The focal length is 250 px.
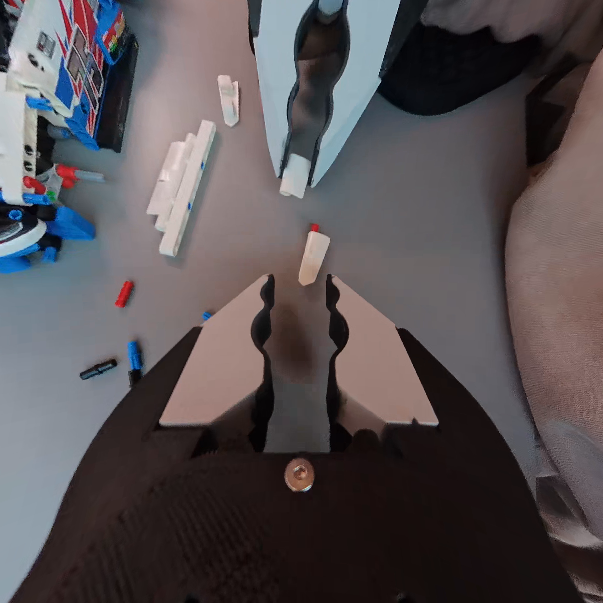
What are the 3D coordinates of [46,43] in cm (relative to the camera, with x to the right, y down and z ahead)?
(-13.3, -13.4, 13.2)

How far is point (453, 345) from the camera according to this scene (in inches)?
6.77

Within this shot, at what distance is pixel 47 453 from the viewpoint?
12.8cm

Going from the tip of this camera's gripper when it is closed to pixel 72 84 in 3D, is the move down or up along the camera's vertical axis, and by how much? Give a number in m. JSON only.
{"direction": "up", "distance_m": 0.108}

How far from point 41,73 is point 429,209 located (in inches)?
9.61

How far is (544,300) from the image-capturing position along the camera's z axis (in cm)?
16.1

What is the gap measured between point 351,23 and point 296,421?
0.211 m

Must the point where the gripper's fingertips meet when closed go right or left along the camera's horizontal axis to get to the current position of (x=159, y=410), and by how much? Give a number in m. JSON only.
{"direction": "left", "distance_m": 0.037}

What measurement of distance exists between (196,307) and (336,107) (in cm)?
14.0

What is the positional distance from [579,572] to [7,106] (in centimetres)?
48.6

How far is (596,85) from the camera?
0.512 feet

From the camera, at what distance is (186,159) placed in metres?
0.170

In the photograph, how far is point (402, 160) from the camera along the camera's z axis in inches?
7.94

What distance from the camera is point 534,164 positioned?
0.732 feet

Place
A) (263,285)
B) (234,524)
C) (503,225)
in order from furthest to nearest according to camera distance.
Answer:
(503,225), (263,285), (234,524)

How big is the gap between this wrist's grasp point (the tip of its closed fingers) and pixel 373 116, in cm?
16.0

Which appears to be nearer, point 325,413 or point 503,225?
point 325,413

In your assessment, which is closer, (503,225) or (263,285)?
(263,285)

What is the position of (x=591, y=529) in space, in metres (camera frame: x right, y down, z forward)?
(0.181, 0.142, 0.158)

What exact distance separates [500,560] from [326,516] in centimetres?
2.8

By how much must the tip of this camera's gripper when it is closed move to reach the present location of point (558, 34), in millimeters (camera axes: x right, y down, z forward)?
(216, -211, 61)

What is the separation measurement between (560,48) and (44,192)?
1.358 feet

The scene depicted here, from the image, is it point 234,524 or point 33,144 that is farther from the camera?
point 33,144

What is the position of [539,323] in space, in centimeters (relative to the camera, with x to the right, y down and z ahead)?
(15.1, 1.4, 16.1)

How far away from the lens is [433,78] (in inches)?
7.94

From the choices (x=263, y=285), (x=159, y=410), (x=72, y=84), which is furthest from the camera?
(x=72, y=84)

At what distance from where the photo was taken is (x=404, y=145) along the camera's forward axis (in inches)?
8.09
